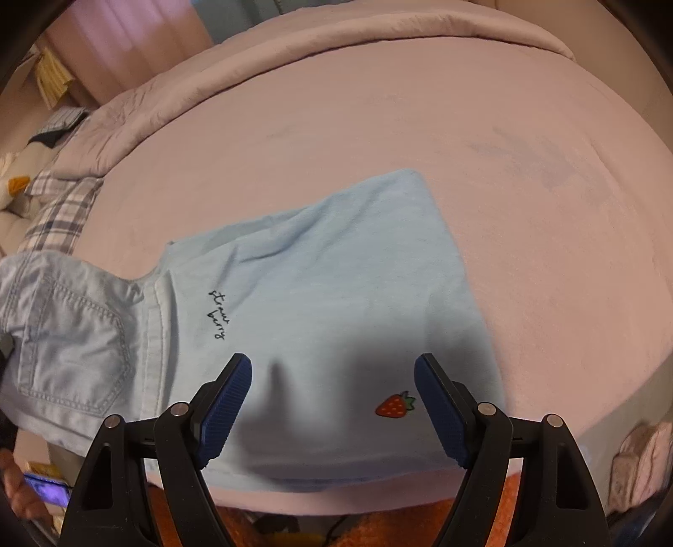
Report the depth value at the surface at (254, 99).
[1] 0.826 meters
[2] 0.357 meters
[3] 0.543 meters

[2]

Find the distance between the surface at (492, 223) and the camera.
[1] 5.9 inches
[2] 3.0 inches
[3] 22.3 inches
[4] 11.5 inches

[1]

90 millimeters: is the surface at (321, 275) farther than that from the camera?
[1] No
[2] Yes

[2]

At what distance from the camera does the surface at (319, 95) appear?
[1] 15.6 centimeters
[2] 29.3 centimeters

[2]

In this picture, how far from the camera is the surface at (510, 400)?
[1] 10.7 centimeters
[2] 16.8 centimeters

[1]

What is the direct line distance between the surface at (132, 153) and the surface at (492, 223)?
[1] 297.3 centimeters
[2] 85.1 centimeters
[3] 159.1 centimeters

[2]

